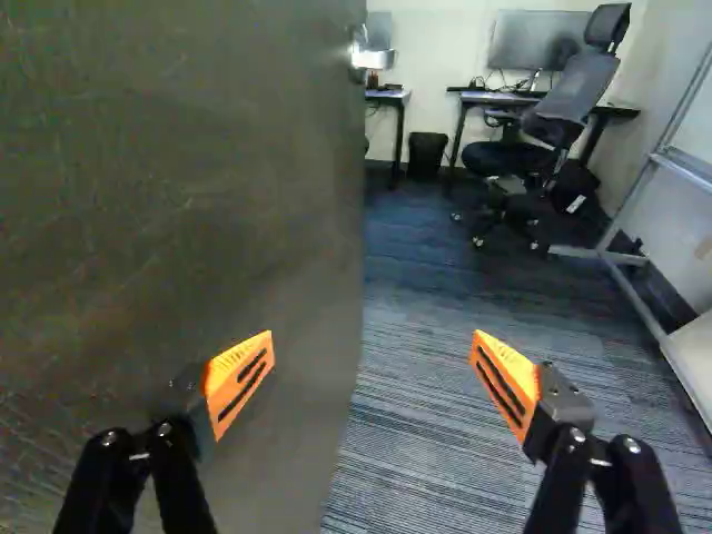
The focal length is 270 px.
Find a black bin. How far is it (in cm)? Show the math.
Pixel: (426, 145)
Edges: (410, 156), (442, 157)
Size in pixels = √((442 - 410)² + (157 - 156)²) = 32 px
Real size ≈ 31.2 cm
Distance from the camera = focal length · real size / size in pixels = 270 · 31.2 / 32 = 263.2 cm
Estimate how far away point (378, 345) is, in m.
1.171
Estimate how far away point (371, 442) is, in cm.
87.7
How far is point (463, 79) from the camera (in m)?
2.267
